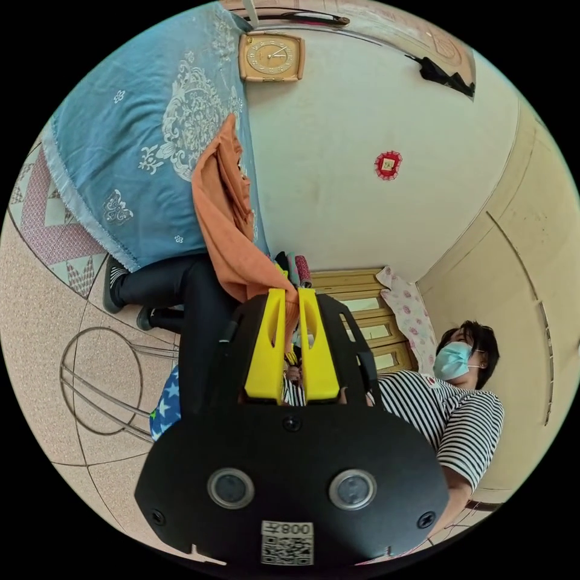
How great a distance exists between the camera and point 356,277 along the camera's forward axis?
7.440 feet

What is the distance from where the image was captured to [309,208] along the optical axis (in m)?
1.448

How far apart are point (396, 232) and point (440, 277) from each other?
1419 millimetres

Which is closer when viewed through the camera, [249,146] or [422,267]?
[249,146]

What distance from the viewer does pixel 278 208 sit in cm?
143.2

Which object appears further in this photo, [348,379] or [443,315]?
[443,315]

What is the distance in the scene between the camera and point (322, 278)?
230.8 cm

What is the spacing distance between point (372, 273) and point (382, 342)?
983mm

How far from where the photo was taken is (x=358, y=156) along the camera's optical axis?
0.997m

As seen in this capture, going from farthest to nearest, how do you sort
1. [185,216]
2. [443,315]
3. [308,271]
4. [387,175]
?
[443,315] → [308,271] → [387,175] → [185,216]

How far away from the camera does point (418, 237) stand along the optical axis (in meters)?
1.773

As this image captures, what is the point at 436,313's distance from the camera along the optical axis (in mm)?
2253

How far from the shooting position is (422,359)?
151.9 centimetres

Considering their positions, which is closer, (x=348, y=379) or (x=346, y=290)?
(x=348, y=379)

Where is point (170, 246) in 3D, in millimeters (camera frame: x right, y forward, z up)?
(-330, 378, 132)

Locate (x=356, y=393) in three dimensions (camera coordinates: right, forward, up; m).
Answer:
(0.026, 0.060, -0.040)

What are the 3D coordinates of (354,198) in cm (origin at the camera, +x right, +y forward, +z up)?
(57.7, 135.7, 89.4)

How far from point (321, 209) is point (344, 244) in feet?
1.973

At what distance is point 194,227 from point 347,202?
4.761 feet

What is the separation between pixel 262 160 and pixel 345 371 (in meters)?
1.412

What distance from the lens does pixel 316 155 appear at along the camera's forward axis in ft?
3.294

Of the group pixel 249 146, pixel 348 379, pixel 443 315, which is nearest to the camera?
pixel 348 379

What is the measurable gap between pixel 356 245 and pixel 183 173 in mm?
1998
